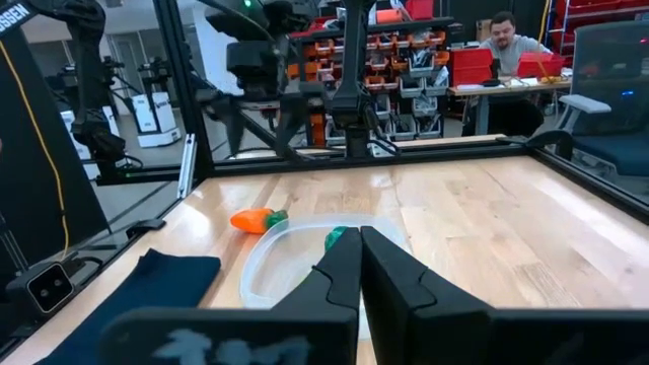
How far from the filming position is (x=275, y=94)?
1.489ft

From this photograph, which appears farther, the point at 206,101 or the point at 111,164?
the point at 111,164

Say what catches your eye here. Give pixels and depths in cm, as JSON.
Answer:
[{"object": "person", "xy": [504, 41], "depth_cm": 257.1}]

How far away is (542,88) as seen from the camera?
2.40 metres

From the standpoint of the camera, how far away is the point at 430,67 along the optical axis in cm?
239.7

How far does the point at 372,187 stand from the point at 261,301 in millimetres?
402

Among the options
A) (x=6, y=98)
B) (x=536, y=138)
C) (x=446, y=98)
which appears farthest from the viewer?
(x=446, y=98)

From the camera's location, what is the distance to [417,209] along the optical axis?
55.1 centimetres

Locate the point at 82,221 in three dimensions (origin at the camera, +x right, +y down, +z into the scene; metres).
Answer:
(-1.707, 0.261, 2.278)

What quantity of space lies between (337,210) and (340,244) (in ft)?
1.60

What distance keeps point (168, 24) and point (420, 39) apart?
2082 millimetres

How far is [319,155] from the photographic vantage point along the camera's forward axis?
0.81 metres

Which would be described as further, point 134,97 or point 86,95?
point 134,97

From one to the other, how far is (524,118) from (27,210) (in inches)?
140.24

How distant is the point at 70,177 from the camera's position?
220.9 centimetres

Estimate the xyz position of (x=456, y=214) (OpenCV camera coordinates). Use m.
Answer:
(0.210, 0.048, 0.523)

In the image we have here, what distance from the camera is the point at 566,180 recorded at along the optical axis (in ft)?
1.98

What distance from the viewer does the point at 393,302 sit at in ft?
0.21
